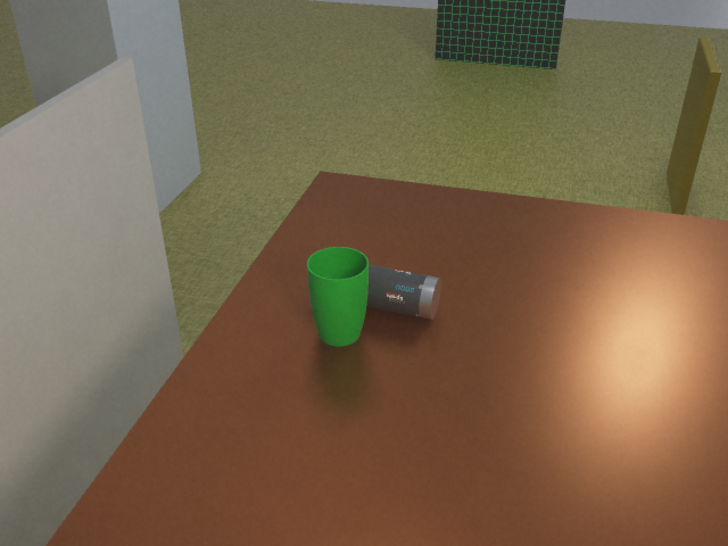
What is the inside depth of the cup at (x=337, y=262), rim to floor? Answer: 10.2 centimetres
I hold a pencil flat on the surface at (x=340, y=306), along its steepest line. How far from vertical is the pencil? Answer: 3 degrees
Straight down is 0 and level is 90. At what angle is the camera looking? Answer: 56 degrees
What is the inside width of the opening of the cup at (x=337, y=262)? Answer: 6.9 centimetres
